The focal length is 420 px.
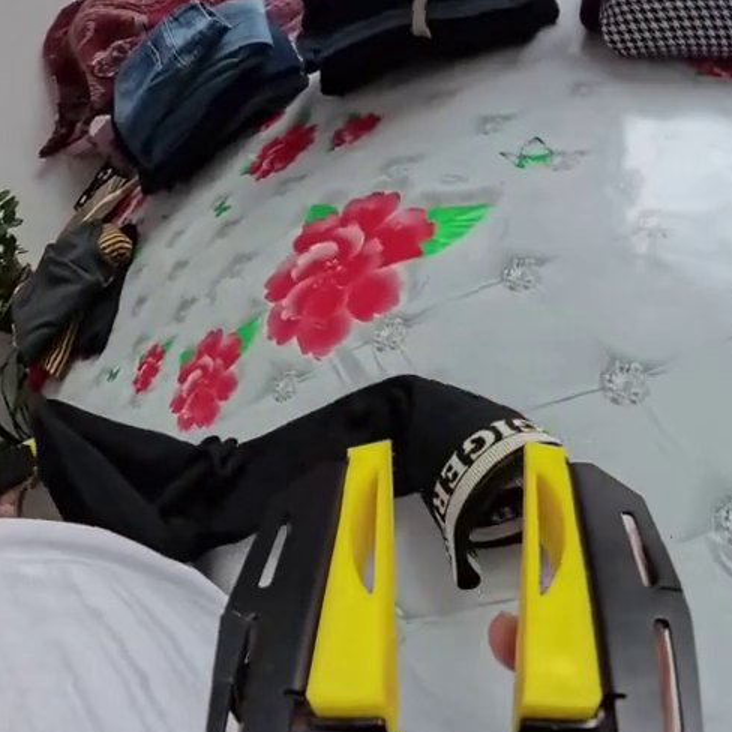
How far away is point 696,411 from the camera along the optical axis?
210 millimetres

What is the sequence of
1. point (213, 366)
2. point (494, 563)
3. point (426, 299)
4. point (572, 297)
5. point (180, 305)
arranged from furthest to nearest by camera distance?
1. point (180, 305)
2. point (213, 366)
3. point (426, 299)
4. point (572, 297)
5. point (494, 563)

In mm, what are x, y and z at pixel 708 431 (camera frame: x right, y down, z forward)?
(209, 31, 201)

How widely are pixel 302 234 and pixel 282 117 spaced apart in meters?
0.430

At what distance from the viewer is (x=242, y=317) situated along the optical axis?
508 millimetres

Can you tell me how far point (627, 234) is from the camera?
11.34 inches

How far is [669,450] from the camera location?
21.0cm

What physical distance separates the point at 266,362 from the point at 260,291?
111 millimetres

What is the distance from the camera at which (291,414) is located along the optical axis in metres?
0.390

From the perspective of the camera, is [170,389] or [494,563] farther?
[170,389]

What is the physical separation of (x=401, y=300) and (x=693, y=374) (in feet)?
0.798

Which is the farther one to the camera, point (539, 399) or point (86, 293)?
point (86, 293)

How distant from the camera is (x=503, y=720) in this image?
18.4cm

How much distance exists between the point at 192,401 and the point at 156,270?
1.292 feet

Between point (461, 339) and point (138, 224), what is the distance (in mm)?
984

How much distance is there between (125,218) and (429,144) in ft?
3.262

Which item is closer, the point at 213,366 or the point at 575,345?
the point at 575,345

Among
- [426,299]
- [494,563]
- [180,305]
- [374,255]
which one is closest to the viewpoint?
[494,563]

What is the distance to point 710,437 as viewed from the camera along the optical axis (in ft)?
0.652

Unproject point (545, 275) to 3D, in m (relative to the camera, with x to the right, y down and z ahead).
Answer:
(0.137, -0.075, 0.310)

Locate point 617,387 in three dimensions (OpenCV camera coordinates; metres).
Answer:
(0.163, 0.009, 0.244)

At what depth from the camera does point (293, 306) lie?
45.8 cm

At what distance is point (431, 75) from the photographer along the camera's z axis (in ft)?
1.850
